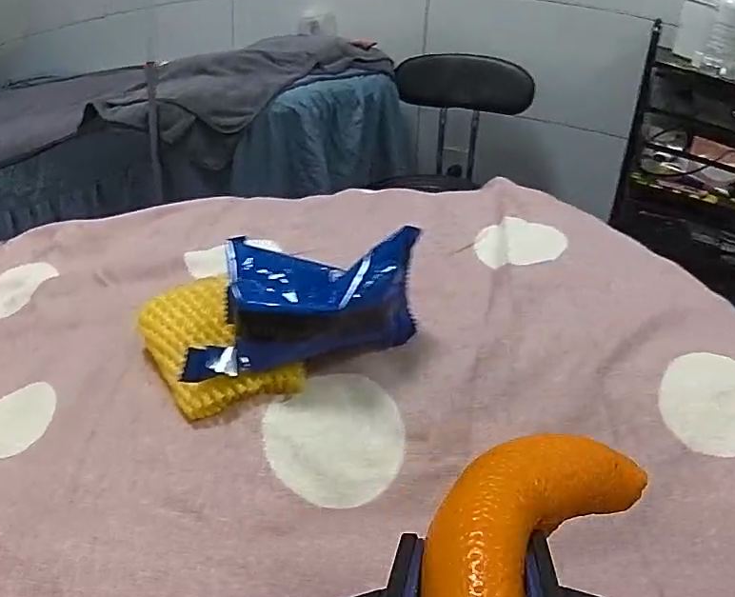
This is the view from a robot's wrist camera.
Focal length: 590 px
(1) Find the blue wrapper. Give the pixel, then the depth in centimetres. Write none for anything that's not in the picture.
Solution: x=321, y=307, 27 centimeters
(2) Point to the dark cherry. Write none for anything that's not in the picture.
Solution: none
